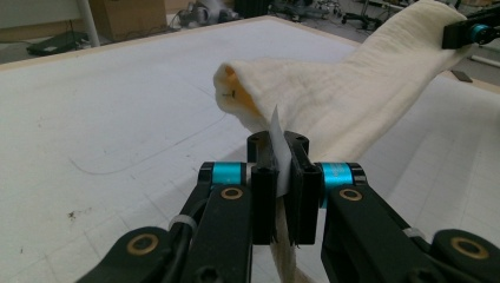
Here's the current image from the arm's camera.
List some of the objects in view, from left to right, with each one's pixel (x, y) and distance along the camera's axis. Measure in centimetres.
- cardboard box: [119, 20]; 204.7 cm
- office chair: [366, 20]; 319.4 cm

